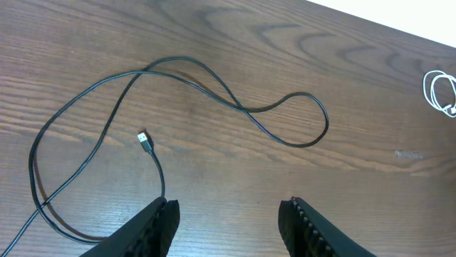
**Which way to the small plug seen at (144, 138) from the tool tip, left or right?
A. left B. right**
A

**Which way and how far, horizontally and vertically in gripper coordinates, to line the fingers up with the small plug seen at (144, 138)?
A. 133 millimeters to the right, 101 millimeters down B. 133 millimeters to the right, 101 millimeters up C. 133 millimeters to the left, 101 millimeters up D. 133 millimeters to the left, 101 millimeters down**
D

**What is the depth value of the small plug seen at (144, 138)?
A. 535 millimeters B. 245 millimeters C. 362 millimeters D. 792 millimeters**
C

